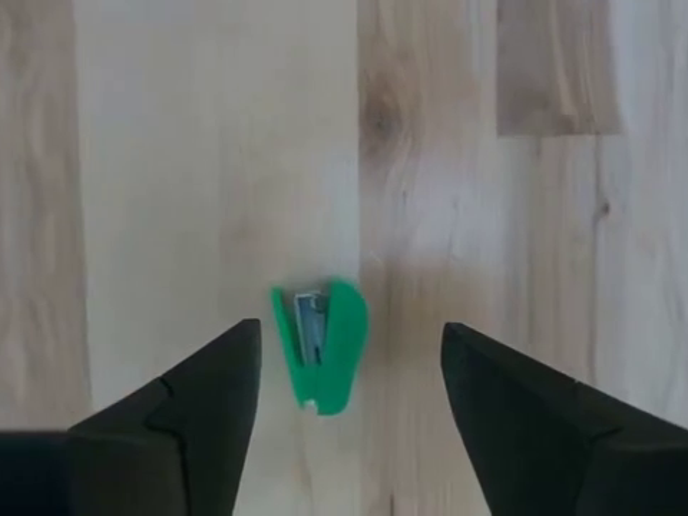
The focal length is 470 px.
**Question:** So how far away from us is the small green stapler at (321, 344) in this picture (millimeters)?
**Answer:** 135

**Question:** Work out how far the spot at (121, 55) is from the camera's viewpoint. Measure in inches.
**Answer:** 5.5

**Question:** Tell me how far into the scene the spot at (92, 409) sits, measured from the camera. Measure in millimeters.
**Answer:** 145

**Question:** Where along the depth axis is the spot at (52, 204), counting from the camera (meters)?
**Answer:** 0.140

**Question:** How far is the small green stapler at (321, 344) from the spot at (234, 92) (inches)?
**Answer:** 3.2

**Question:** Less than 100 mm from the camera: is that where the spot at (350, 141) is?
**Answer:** No.

